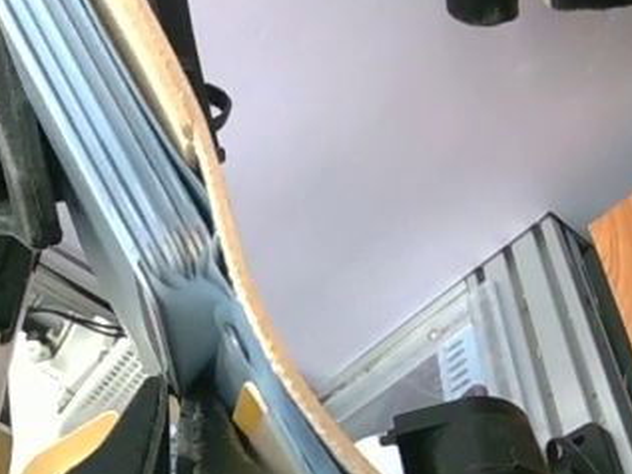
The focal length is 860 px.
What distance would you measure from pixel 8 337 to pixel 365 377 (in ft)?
1.612

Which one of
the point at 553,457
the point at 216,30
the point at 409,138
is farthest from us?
the point at 409,138

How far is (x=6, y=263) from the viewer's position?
302 millimetres

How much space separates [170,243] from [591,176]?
61.0cm

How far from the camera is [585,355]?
59.3 cm

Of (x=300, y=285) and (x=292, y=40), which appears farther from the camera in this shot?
(x=300, y=285)

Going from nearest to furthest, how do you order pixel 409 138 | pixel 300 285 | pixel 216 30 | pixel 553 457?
pixel 553 457 < pixel 216 30 < pixel 409 138 < pixel 300 285

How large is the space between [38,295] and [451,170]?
1.179 ft

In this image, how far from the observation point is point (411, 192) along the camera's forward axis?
0.695 m

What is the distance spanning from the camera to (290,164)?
0.678m

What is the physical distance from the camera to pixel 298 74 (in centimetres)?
62.9

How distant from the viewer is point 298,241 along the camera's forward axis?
0.724 m

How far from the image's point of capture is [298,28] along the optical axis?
60.7 centimetres

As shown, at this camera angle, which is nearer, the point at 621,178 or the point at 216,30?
the point at 216,30

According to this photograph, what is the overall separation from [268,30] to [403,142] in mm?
135

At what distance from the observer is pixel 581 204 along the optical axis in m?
0.702

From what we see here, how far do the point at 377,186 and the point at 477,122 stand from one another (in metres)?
0.090

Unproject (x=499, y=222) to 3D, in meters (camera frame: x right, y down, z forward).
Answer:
(0.145, -0.011, 0.713)

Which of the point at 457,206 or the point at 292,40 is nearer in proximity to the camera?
the point at 292,40

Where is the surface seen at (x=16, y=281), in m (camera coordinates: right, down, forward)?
(-0.111, 0.017, 0.308)

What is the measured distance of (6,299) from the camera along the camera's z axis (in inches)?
12.26

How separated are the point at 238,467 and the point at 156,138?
4.7 centimetres

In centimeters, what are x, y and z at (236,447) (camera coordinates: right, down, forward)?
(-1.0, 2.7, 10.9)
